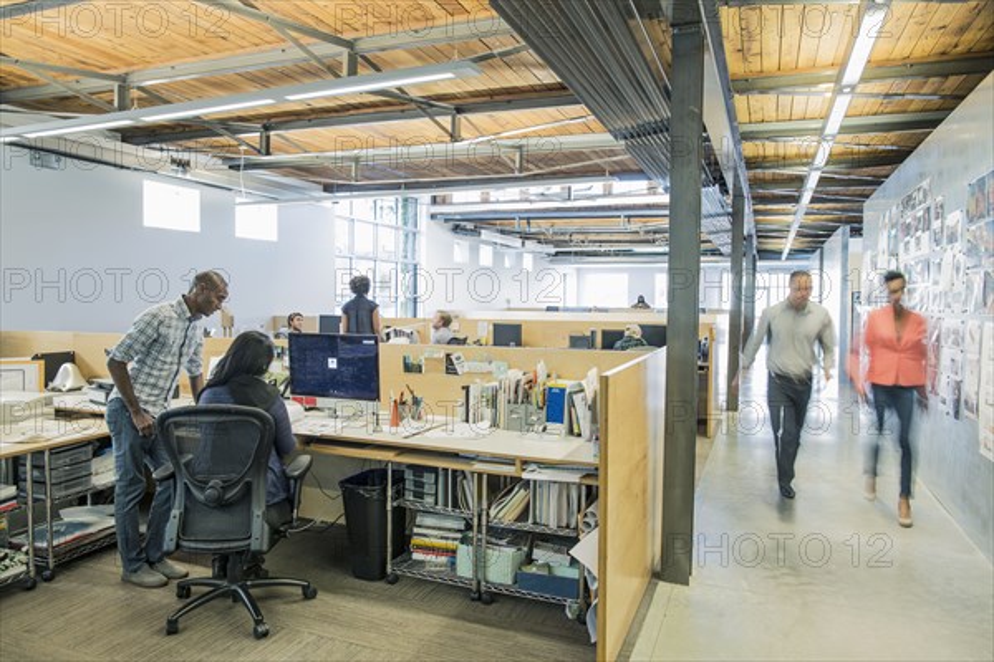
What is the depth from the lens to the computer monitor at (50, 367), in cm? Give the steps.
Edge pixels: (73, 351), (44, 387)
Real span across the view ~ 34.4 cm
Apparent span = sqrt((73 - 44)**2 + (387 - 351)**2) = 46 px
Focal length ~ 650 px
Depth = focal length * real span / apparent span = 650 * 34.4 / 46 = 486.1 cm
